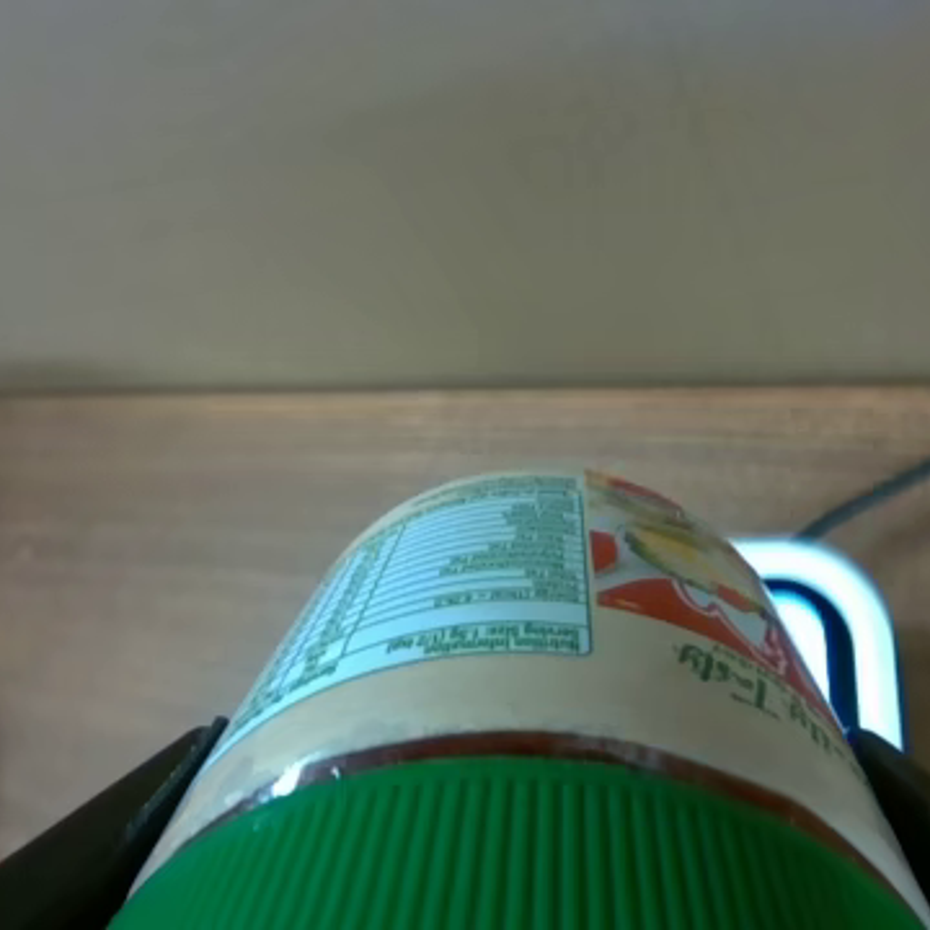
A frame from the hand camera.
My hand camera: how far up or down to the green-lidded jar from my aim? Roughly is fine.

Up 3 cm.

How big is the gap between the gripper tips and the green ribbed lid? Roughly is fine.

About 4 cm.

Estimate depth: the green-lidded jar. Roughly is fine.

About 6 cm.

